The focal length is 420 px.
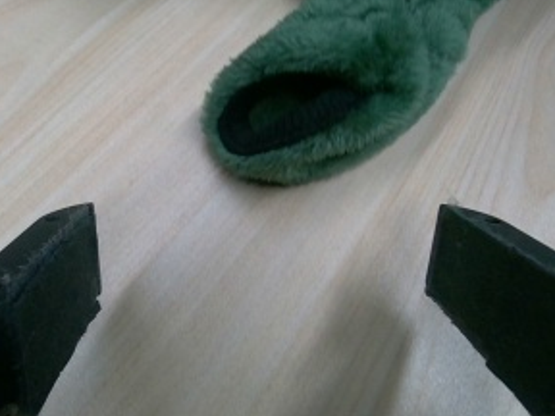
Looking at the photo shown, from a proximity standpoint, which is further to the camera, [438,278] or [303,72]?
[303,72]

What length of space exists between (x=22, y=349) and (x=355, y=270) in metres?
0.086

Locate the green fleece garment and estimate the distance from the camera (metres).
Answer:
(357,64), 0.112 metres

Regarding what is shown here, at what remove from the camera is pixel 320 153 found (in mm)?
116

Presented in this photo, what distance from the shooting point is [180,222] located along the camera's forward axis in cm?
12.1

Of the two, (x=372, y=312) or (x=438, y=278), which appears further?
(x=372, y=312)

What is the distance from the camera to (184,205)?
0.403 ft

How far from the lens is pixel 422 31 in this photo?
0.124 metres

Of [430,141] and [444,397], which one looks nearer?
[444,397]

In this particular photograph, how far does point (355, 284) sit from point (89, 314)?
0.069 meters

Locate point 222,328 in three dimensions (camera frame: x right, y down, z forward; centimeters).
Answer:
(-1.5, 3.1, 10.9)

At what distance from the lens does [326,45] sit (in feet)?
0.364

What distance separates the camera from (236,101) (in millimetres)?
120

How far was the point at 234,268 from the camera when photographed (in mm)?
116

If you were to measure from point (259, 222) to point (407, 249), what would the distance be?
4.3 cm

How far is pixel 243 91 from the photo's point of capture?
0.119 meters

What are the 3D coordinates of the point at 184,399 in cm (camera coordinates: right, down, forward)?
(-2.3, 4.7, 10.0)

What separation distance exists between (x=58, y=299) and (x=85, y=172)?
64 millimetres
